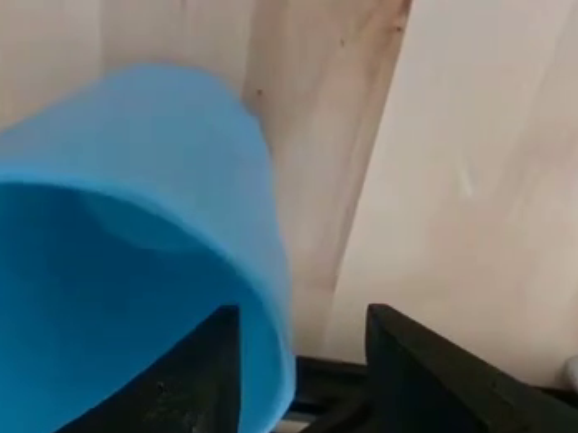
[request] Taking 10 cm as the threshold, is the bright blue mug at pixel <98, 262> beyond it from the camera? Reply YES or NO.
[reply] YES.
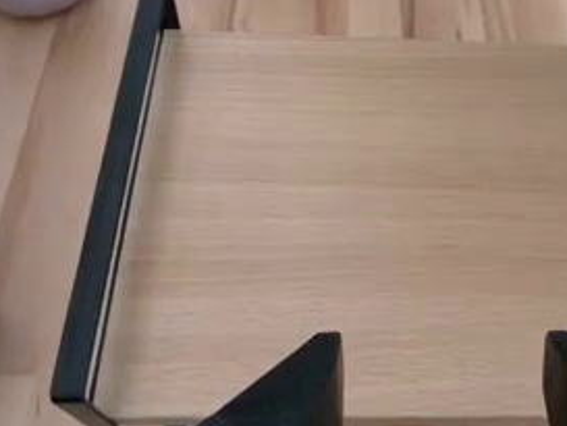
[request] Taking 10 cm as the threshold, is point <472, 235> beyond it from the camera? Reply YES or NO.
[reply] YES.
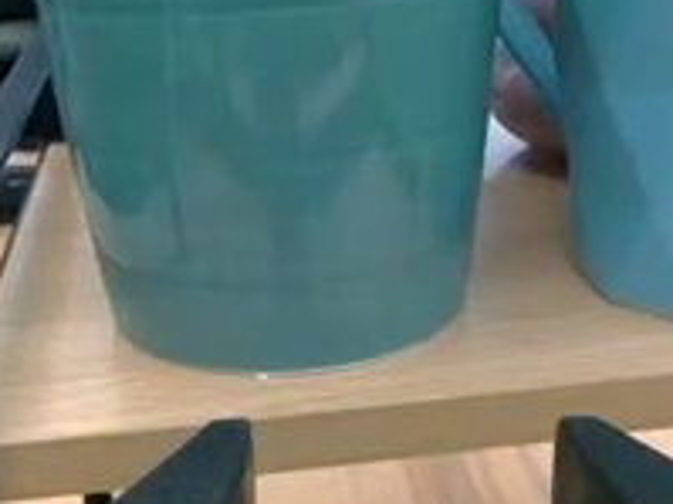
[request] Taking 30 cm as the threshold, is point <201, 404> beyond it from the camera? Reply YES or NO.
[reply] NO.
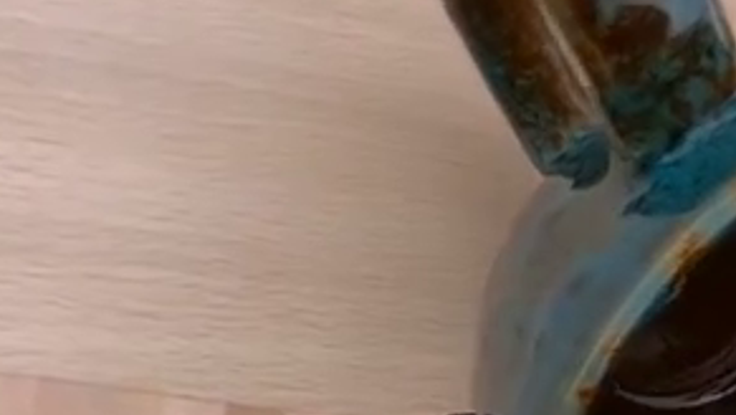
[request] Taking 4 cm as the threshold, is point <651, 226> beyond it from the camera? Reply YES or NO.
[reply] YES.
